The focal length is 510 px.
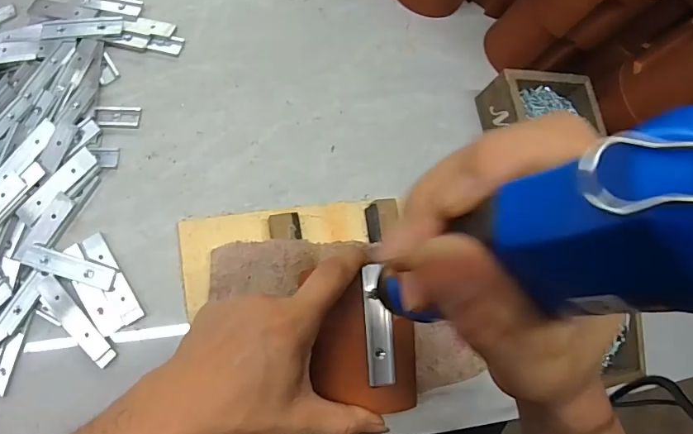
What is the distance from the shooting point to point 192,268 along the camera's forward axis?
385mm

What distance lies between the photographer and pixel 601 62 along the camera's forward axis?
450mm

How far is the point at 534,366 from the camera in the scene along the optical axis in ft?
0.430

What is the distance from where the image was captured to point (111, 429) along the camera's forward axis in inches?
9.59

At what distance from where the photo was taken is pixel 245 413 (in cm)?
25.6

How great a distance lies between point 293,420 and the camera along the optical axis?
0.272 metres
